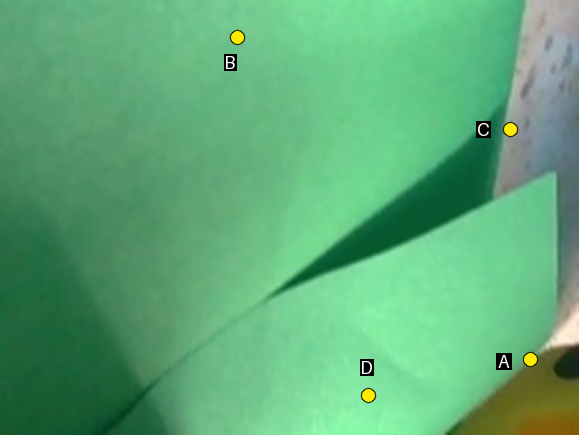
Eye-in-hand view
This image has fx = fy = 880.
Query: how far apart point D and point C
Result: I'd say 4.0 cm.
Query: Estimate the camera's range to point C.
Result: 12.0 cm from the camera.
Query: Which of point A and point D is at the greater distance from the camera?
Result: Point A lies farther out.
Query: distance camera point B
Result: It's roughly 7.1 cm from the lens.
